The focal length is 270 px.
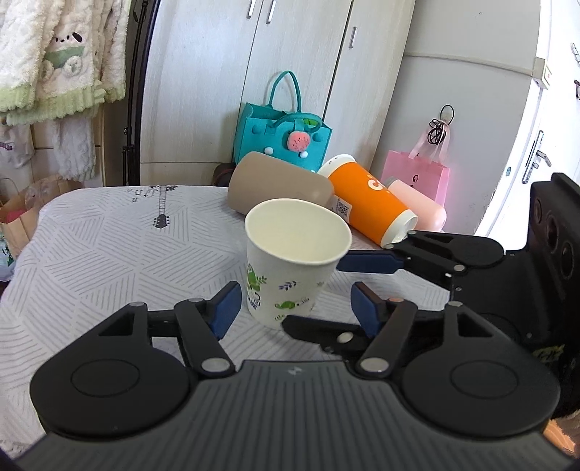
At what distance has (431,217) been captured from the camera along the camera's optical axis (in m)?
0.36

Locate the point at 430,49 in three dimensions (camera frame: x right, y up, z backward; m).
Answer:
(0.606, 0.776, -0.891)

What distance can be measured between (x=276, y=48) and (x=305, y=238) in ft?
2.88

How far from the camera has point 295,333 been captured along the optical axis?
147 millimetres

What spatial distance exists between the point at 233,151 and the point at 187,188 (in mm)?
659

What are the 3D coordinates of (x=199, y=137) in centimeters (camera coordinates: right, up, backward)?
(-32.7, 30.6, -86.5)

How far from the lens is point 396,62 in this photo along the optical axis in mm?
1020

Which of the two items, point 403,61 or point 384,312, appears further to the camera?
point 403,61

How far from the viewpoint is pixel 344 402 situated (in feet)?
0.16

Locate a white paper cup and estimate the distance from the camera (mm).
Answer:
(290, 261), 142 mm

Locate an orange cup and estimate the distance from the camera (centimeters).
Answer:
(370, 203), 31.6 centimeters

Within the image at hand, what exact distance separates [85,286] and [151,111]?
776 mm

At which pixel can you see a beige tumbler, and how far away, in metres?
(279, 188), 0.270 metres

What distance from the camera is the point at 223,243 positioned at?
0.856 feet

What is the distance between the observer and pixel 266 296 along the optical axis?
0.17m

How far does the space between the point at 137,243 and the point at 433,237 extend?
0.843ft

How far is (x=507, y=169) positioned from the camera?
66.5 centimetres

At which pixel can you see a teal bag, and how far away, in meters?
[283,134], 0.780 meters

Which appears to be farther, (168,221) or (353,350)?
(168,221)

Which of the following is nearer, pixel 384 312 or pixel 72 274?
pixel 384 312

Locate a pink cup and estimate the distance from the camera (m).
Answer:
[421,203], 0.369 m

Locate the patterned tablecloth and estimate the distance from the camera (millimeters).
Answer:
(109, 246), 208 millimeters

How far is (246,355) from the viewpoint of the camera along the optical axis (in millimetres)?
163
